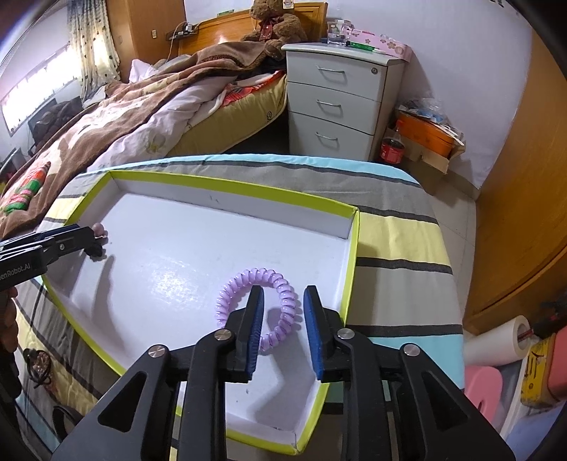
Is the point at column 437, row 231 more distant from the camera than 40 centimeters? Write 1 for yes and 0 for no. 0
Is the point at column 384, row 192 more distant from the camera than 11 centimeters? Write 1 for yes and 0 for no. 1
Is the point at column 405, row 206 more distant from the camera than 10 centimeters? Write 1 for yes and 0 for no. 1
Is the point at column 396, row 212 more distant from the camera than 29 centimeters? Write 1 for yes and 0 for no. 0
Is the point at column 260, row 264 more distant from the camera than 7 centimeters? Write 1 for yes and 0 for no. 1
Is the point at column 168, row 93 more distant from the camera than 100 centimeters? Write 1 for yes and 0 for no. 0
